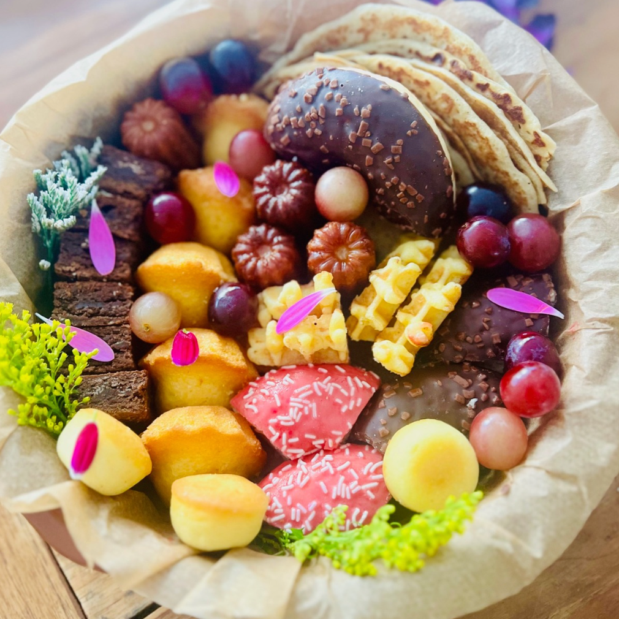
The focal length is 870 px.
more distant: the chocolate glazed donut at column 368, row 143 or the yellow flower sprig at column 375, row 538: chocolate glazed donut
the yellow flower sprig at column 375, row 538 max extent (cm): 7.7
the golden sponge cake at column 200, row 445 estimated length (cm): 4.5
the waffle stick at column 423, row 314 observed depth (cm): 35.7
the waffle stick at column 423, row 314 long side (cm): 5.5
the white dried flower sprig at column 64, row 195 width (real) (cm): 2.6
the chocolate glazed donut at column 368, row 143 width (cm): 5.0
